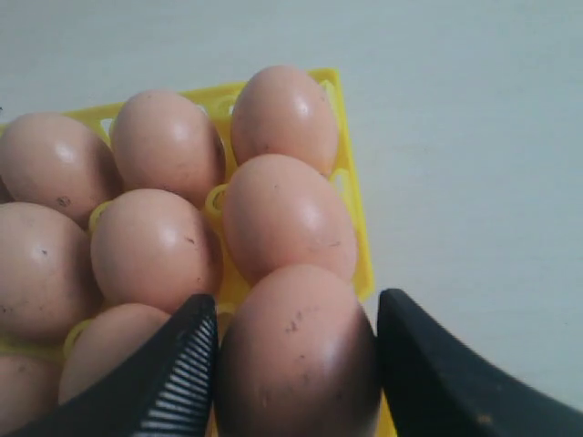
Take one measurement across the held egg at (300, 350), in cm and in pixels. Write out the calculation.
Real span ≈ 3.6 cm
Edge pixels: (220, 350), (375, 350)
Span in the image = 375 - 220 = 155 px
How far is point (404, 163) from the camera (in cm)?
21.8
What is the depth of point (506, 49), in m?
0.24
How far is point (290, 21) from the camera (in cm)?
28.5
